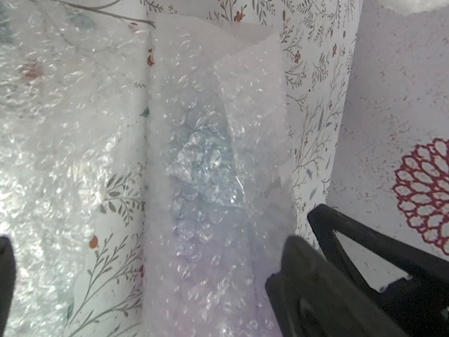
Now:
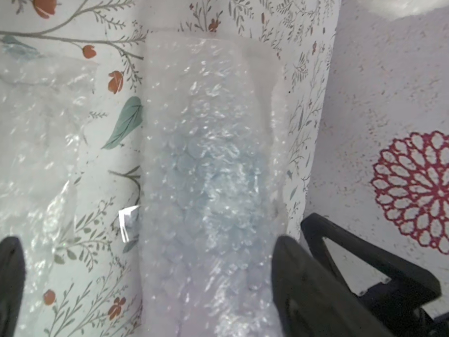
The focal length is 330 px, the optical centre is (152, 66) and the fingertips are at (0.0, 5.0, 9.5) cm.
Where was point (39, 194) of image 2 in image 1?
[97, 134]
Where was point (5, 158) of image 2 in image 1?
[70, 104]
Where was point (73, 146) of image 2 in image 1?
[118, 106]
